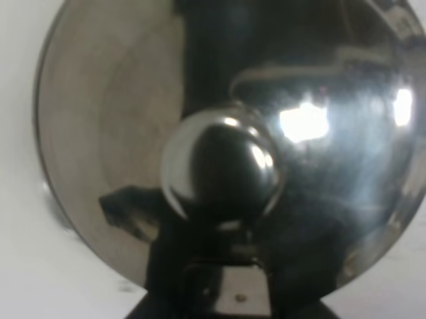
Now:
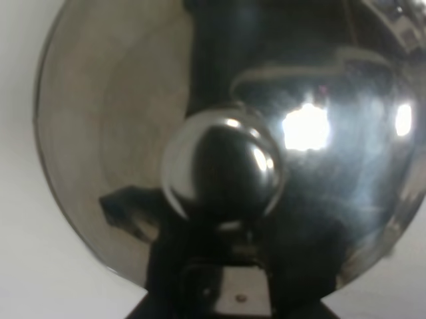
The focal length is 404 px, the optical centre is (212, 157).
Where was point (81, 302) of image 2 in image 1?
[35, 276]
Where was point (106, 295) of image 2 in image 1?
[59, 268]
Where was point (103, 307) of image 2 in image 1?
[56, 280]
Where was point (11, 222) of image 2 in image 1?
out of view
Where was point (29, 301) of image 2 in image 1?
out of view
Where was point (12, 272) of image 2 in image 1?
out of view
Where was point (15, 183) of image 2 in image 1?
out of view
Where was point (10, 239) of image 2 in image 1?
out of view
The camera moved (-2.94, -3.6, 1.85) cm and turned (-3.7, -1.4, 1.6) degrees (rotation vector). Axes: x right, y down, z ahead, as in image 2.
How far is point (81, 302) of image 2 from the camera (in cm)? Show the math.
Same point in image 1: (35, 276)
Lens distortion: small
With the camera's turn undone = (35, 276) rotated by (3.7, 1.4, -1.6) degrees = (52, 252)
Parallax in y = 252 − 302 = -50 px
Pixels from centre = 252 − 157 = 95 px
Depth = (focal length × move down − pixels from centre × move ahead) ÷ parallax = (404 × (-3.6) − 95 × 1.85) ÷ (-50) = (-1454.4 − 175.75) ÷ (-50) = -1630.15 ÷ (-50) = 32.6 cm
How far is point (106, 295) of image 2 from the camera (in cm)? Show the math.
Same point in image 1: (59, 268)
Lens distortion: small
With the camera's turn undone = (59, 268) rotated by (3.7, 1.4, -1.6) degrees = (75, 244)
Parallax in y = 244 − 295 = -51 px
Pixels from centre = 244 − 157 = 87 px
Depth = (focal length × move down − pixels from centre × move ahead) ÷ parallax = (404 × (-3.6) − 87 × 1.85) ÷ (-51) = (-1454.4 − 160.95) ÷ (-51) = -1615.35 ÷ (-51) = 31.7 cm
